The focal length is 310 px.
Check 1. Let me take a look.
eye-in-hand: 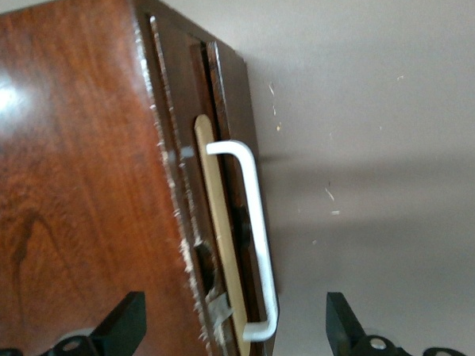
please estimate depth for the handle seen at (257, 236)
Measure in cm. 22.9
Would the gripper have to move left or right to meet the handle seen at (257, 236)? right
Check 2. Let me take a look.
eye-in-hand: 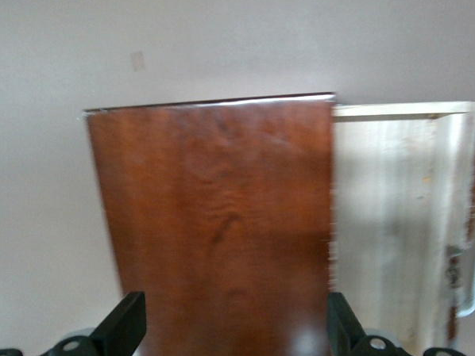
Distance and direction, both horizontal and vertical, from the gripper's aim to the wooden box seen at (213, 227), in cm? left 3.4 / up 0.1
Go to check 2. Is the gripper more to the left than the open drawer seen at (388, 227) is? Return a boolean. true
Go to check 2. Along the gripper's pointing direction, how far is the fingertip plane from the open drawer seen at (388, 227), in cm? 20.0
